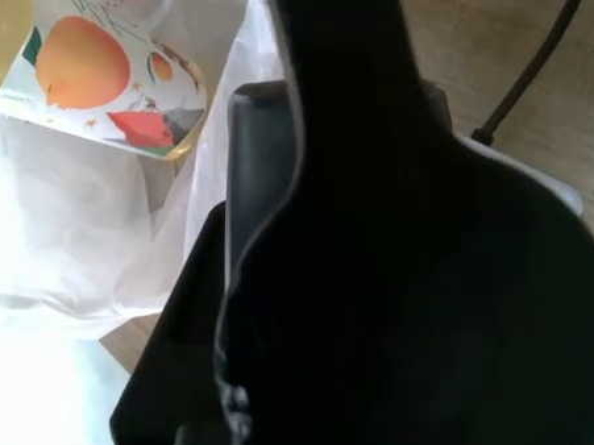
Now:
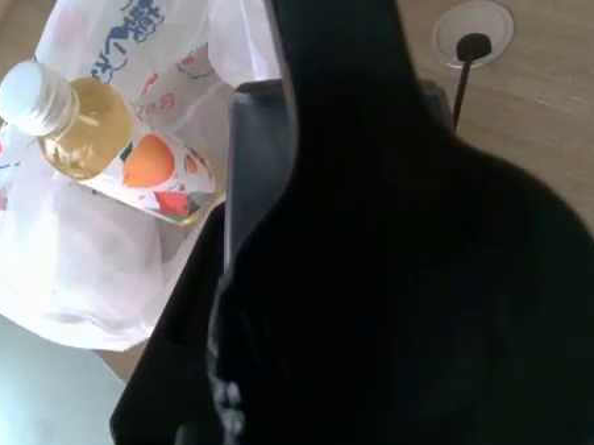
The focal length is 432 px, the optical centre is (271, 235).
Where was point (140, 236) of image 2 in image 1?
[119, 178]
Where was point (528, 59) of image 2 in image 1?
out of view
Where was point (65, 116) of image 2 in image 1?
out of view
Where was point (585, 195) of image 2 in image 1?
out of view
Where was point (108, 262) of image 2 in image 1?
[81, 218]
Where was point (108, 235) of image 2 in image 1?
[77, 181]
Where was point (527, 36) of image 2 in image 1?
out of view
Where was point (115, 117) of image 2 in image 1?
out of view
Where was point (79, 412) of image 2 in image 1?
hidden
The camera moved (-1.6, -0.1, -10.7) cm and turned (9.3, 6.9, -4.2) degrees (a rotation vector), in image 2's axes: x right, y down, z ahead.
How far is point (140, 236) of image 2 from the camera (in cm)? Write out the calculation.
In image 1: (119, 178)
Lens distortion: small
Without the rotation = (119, 178) rotated by (-9.3, -6.9, 4.2) degrees = (62, 234)
Parallax in x = 62 - 140 = -78 px
Pixels from centre = 62 - 271 = -209 px
Depth = (focal length * move right - pixels from centre * move ahead) / parallax = (432 * (-1.6) - (-209) * (-10.7)) / (-78) = (-691.2 - 2236.3) / (-78) = -2927.5 / (-78) = 37.5 cm
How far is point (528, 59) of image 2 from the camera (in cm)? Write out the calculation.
In image 1: out of view, so can't triangulate
Estimated depth: about 31.4 cm
